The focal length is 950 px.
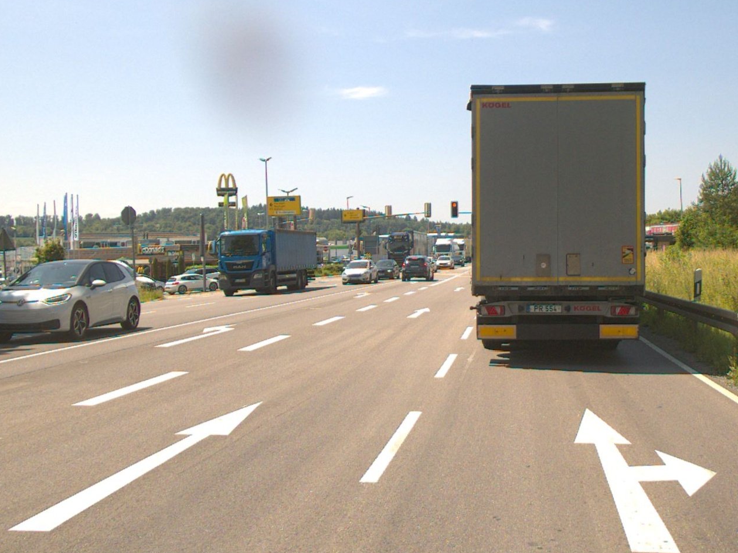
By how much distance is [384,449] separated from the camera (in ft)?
25.6

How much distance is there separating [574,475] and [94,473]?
11.3 ft

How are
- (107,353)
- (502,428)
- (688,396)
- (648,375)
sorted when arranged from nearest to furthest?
(502,428) → (688,396) → (648,375) → (107,353)

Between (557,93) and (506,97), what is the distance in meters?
0.74

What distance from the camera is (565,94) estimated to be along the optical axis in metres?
13.4

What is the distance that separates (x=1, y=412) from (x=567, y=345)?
10.1m

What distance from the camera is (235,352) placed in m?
16.2

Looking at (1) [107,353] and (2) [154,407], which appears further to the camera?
(1) [107,353]

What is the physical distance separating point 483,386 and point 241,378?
3.23 meters

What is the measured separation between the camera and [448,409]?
386 inches

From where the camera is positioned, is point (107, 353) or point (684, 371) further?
point (107, 353)

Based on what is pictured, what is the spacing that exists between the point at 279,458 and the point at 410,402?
3226 mm

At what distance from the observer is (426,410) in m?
9.73

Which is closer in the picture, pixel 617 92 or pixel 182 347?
pixel 617 92

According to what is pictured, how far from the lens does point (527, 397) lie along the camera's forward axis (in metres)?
10.7

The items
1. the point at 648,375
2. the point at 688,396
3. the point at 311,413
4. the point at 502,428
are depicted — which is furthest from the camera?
the point at 648,375

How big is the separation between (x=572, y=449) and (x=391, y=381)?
15.0ft

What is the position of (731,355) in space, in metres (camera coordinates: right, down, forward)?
(5.31, 1.11, 13.61)

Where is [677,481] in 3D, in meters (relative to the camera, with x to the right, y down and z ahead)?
(2.14, 1.35, 6.47)

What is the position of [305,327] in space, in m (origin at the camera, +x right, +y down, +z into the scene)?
(-1.44, 1.10, 21.71)

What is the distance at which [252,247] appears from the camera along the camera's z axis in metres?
48.0

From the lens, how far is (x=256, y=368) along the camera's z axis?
1388 cm

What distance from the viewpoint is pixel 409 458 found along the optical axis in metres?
7.38
